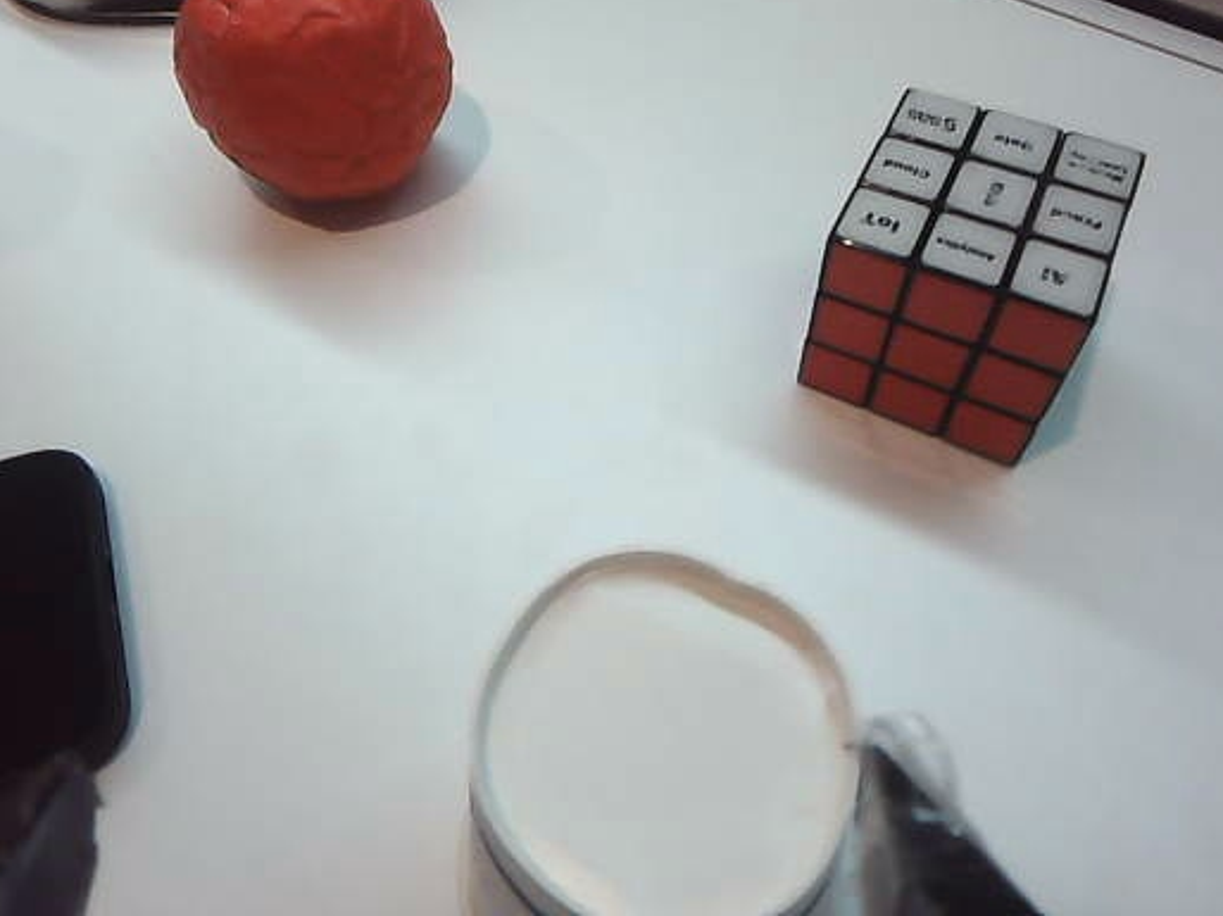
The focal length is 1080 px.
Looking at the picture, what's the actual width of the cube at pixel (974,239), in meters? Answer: 0.057
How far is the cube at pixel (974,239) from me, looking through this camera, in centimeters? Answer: 23.8
